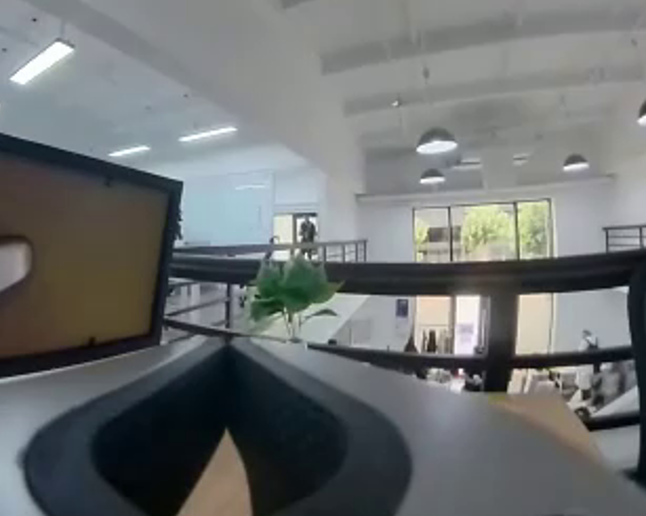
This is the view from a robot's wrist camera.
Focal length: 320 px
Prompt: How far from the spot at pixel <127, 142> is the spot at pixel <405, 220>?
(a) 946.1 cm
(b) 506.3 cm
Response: (b) 506.3 cm

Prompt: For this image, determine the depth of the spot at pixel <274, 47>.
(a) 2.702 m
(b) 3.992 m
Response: (a) 2.702 m

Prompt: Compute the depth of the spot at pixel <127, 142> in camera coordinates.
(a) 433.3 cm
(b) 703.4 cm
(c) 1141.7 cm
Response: (a) 433.3 cm

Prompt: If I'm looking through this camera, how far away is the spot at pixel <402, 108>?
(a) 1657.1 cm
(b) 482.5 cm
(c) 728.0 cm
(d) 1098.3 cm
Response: (b) 482.5 cm

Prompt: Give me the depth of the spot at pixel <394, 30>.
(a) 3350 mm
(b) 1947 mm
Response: (a) 3350 mm

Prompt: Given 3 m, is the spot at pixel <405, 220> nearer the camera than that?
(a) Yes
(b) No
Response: (b) No

